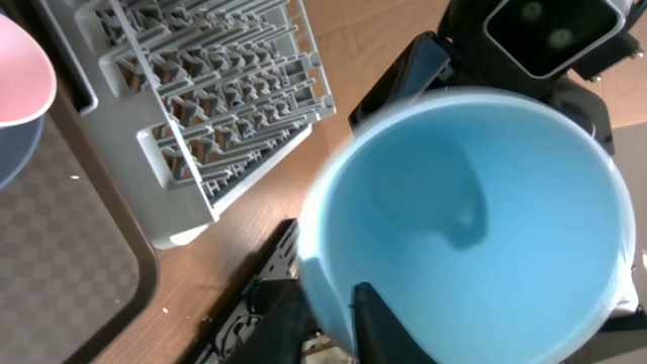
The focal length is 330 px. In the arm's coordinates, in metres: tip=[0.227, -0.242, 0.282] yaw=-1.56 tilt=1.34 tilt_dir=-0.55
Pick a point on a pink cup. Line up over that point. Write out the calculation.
Pink cup: at (21, 70)
Where the gripper would land: (322, 298)
Gap right in the picture: about -0.034 m
Gap up in the picture: about 0.150 m
Picture right, in the arm's axes = (cos(yaw), sin(yaw)) = (cos(-1.56), sin(-1.56)) = (0.011, -1.000)
Picture up, in the arm's axes = (-sin(yaw), cos(yaw)) = (1.000, 0.011)
Move = gap right * picture right + gap up * picture up = -0.034 * (0.011, -1.000) + 0.150 * (1.000, 0.011) = (0.150, 0.036) m
Goal = tip + move = (0.227, -0.242) + (0.150, 0.036) = (0.377, -0.206) m
Distance to move = sqrt(0.150^2 + 0.036^2) = 0.154 m
Lined up before moving (within 0.02 m)? 0.154 >= 0.02, so no
